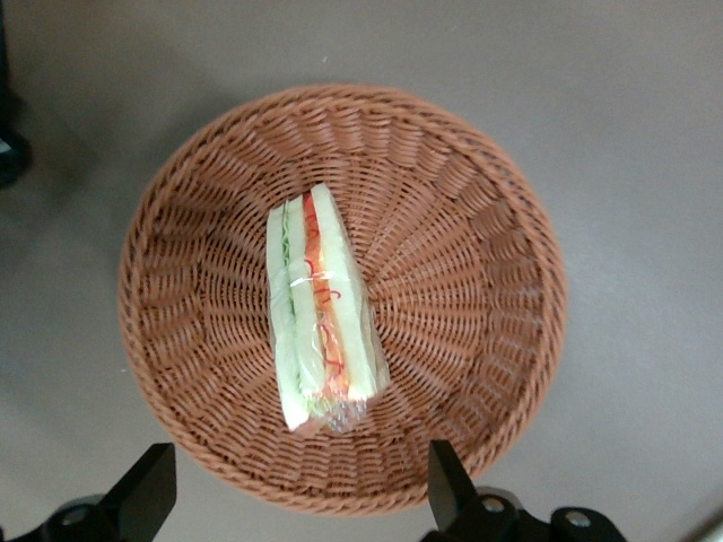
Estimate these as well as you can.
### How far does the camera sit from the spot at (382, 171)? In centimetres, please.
31.2 cm from the camera.

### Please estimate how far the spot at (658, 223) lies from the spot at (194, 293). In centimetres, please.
roughly 35.1 cm

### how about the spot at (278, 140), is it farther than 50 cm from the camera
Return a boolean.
False

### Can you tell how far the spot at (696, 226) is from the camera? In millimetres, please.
Approximately 324 mm.

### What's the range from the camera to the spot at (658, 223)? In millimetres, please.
325 mm or so.

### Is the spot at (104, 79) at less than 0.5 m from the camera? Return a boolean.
True

